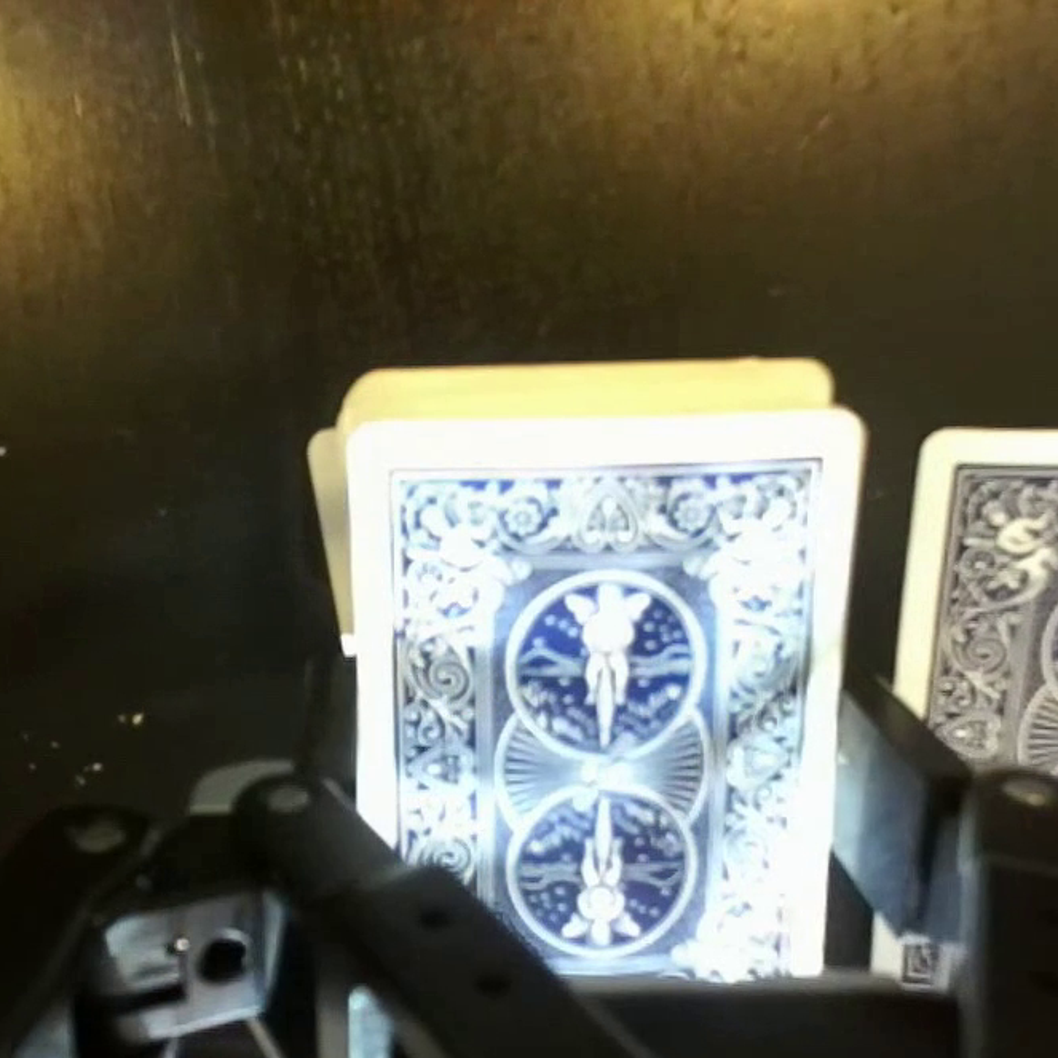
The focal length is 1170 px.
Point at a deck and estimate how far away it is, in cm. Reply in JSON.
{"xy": [610, 541], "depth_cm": 14.8}
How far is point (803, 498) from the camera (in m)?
0.145
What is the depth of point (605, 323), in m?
0.162
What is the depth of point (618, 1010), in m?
0.090
